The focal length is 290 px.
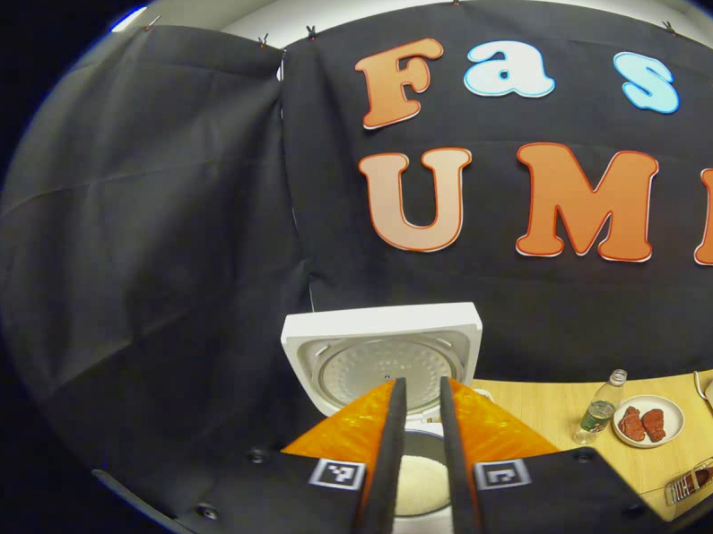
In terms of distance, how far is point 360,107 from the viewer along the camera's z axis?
78.6 centimetres

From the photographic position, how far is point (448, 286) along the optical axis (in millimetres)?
752

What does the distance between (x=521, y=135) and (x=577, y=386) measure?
2.403ft

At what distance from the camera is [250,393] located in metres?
0.80

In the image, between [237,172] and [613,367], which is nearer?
[613,367]

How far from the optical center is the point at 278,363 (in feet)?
3.06

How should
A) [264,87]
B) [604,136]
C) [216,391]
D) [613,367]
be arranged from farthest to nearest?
1. [264,87]
2. [216,391]
3. [613,367]
4. [604,136]

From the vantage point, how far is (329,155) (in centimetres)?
90.7

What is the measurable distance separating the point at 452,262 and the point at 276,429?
36.39 inches

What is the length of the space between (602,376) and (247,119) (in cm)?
141.4

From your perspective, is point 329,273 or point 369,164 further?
point 329,273

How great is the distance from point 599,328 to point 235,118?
1.26 m

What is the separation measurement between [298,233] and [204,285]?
1.430 ft

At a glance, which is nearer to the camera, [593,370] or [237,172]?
[593,370]

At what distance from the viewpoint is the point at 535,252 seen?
1.857 ft

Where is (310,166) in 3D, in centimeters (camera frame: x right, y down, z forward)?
(-17.5, -39.5, 94.4)

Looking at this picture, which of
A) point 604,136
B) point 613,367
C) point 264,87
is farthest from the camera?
point 264,87

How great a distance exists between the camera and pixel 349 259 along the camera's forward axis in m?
0.99

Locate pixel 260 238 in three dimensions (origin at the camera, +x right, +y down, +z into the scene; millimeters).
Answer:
(-316, -102, 893)

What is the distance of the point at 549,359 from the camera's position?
2.001 ft

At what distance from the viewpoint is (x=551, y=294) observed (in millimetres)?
569

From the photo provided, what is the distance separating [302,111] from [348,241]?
576 millimetres

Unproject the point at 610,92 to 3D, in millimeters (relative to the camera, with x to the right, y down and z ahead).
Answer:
(545, -481, 337)
